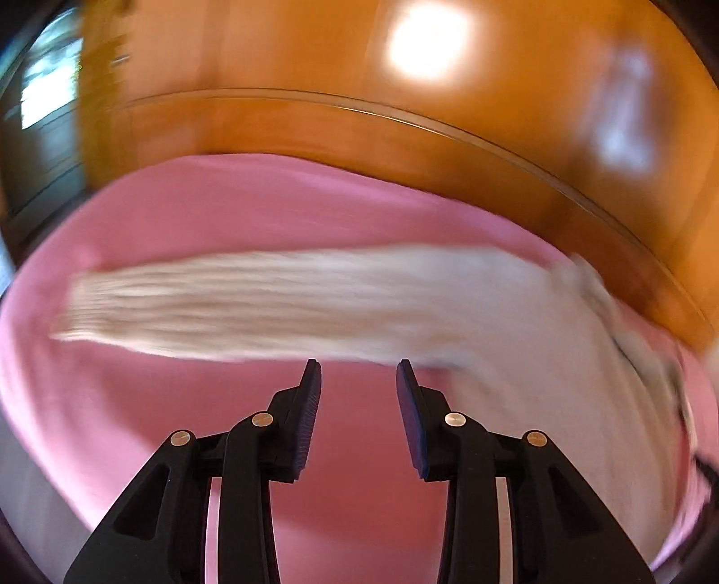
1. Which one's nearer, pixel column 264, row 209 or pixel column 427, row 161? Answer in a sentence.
The nearer one is pixel column 264, row 209.
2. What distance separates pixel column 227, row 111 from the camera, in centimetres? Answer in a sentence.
It's 44.9 centimeters away.
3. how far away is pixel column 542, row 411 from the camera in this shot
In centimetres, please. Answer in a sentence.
It's 21.4 centimeters away.
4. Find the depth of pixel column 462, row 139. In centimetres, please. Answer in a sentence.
I'd estimate 41.1 centimeters.
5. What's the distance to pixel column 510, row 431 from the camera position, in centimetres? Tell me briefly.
About 19.7 centimeters.
